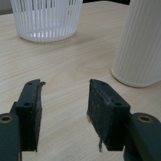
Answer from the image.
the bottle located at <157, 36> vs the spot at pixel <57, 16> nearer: the bottle located at <157, 36>
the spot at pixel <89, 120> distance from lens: 16.5 cm
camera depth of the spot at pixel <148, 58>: 20.2 cm
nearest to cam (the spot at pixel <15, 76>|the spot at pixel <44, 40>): the spot at pixel <15, 76>
